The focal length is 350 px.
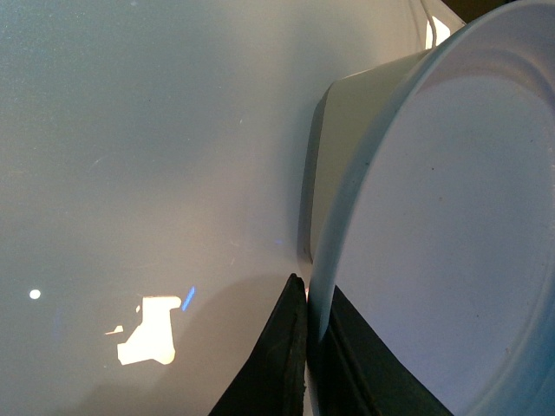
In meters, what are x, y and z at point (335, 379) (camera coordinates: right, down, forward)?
(0.012, 0.035, 0.073)

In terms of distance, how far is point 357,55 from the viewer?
0.459 metres

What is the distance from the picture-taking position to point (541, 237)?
0.586 feet

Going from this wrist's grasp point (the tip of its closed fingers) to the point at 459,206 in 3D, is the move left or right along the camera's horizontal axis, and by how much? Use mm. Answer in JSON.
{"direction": "right", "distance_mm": 68}

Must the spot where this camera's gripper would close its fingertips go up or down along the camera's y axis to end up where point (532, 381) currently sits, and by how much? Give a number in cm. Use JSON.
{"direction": "down", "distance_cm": 6.8}

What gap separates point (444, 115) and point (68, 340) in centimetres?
31.4

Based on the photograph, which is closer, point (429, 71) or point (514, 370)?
point (429, 71)

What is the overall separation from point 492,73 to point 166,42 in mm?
288

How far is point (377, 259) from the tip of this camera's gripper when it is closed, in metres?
0.036

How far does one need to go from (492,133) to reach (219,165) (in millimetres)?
262

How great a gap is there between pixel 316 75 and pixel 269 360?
41.1cm

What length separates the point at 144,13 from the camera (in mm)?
312

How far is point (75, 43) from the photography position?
0.917 ft

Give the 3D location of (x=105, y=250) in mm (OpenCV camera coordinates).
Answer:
(-149, 33, 298)

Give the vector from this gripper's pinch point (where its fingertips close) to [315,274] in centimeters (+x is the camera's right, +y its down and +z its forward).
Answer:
(0.1, -0.5, -1.2)

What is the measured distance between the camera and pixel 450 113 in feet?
0.434

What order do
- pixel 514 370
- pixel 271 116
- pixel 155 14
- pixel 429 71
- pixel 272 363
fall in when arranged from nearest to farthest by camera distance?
pixel 272 363
pixel 429 71
pixel 514 370
pixel 155 14
pixel 271 116

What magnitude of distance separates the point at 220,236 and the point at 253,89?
164 mm

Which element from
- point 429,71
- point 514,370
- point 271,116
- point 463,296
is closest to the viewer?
point 429,71

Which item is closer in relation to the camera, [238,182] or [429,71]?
[429,71]

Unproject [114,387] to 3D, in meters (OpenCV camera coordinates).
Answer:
(-0.144, 0.155, 0.304)

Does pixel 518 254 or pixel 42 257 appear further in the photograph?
pixel 42 257

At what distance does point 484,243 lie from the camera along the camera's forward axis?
0.518 ft

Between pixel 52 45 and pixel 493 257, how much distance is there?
337 millimetres

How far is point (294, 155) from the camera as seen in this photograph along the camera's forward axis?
411mm

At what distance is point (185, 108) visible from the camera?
337mm

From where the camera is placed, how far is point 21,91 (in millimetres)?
259
